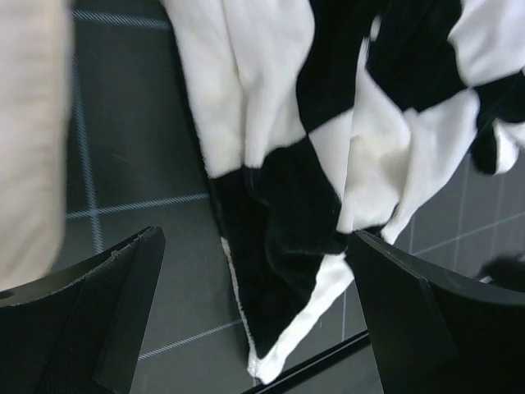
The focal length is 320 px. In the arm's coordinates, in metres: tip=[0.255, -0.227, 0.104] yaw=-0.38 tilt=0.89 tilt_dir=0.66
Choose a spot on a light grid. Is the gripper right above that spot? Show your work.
Light grid: pixel (92, 16)
Going straight down, the gripper lands at: (189, 210)
Offset right in the picture ≈ -0.053 m
Offset up in the picture ≈ 0.112 m
Picture right, in the arm's axes = (cos(yaw), sin(yaw)) = (cos(-0.38), sin(-0.38)) = (0.929, -0.371)
Picture up, in the arm's axes = (-sin(yaw), cos(yaw)) = (0.371, 0.929)
Move = offset right * picture right + offset up * picture up = -0.053 * (0.929, -0.371) + 0.112 * (0.371, 0.929) = (-0.008, 0.124) m
Goal = tip + move = (0.255, -0.227) + (-0.008, 0.124) = (0.247, -0.103) m
Length of the move = sqrt((-0.008)^2 + 0.124^2) = 0.124 m
Lined up (within 0.02 m)? 0.124 >= 0.02, so no
